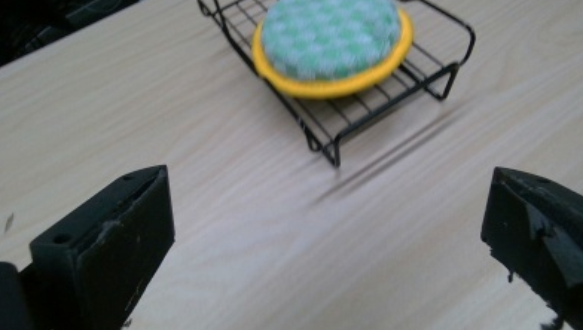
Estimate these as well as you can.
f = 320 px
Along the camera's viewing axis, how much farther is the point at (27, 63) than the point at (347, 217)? My estimate is 6 inches.
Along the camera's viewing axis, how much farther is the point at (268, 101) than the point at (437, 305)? My estimate is 4 inches.
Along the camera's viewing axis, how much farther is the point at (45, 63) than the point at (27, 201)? My estimate is 4 inches.
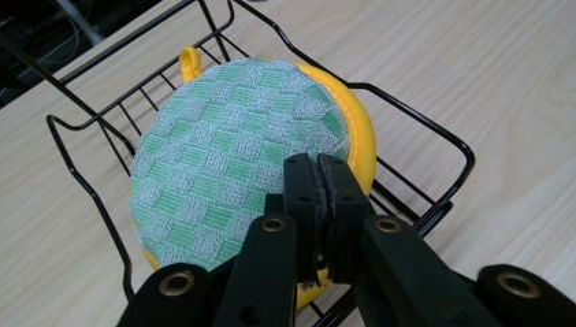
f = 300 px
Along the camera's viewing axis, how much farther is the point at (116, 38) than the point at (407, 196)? My estimate is 5 inches.
